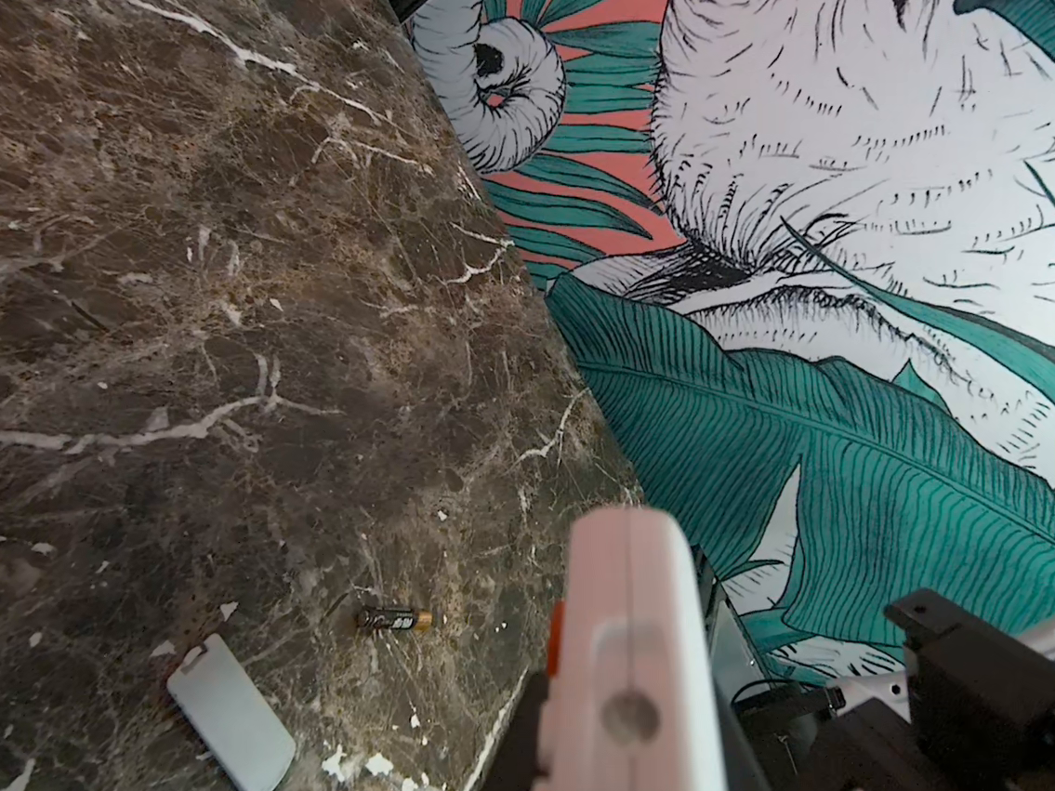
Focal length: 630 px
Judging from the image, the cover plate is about 0.063 m long.
